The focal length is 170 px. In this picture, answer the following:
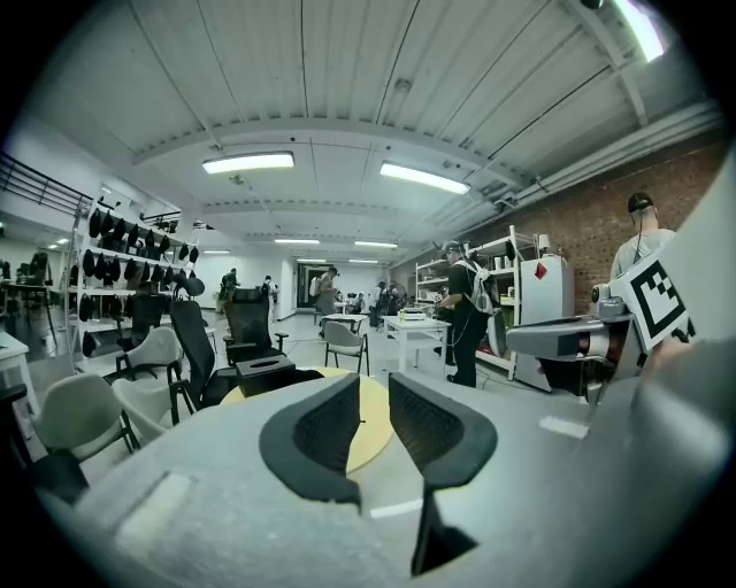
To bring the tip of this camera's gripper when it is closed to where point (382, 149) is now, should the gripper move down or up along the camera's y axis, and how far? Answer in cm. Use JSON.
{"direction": "up", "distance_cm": 175.4}

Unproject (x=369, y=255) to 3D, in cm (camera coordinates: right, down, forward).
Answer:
(-3.1, -95.9, 498.1)

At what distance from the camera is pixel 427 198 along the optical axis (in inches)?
112.57

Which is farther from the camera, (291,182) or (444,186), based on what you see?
(291,182)

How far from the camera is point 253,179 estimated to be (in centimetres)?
223.9

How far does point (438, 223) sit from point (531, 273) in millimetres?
2248

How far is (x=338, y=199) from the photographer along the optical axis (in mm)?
3042

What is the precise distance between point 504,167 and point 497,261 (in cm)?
132.2

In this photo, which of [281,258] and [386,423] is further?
[281,258]

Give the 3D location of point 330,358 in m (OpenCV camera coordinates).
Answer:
(-0.652, 1.148, 2.674)

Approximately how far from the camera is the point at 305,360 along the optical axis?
2600 millimetres

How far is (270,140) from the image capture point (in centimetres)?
151.2

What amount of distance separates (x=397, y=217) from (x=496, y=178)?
79.46 inches

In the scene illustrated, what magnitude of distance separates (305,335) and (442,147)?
14.572 feet

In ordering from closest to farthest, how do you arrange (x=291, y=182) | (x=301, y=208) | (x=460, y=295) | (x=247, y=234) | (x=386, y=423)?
(x=386, y=423)
(x=460, y=295)
(x=291, y=182)
(x=301, y=208)
(x=247, y=234)

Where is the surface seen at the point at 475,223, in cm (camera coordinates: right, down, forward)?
(218.5, -136.4, 319.7)

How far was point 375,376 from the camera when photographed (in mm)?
2174

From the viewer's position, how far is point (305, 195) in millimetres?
2895

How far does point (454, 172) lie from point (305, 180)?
2.278 m

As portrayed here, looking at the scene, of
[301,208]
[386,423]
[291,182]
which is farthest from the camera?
[301,208]

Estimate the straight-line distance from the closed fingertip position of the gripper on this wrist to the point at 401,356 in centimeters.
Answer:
175.0

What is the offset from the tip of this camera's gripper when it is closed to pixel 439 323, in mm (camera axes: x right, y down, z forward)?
(780, 345, 1780)

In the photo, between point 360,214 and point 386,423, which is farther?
point 360,214

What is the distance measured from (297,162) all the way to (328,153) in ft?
1.615

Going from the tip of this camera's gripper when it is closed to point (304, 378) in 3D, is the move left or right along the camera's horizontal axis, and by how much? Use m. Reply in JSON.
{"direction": "left", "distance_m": 0.277}

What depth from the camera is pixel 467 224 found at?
3.364 m

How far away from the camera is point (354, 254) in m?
4.935
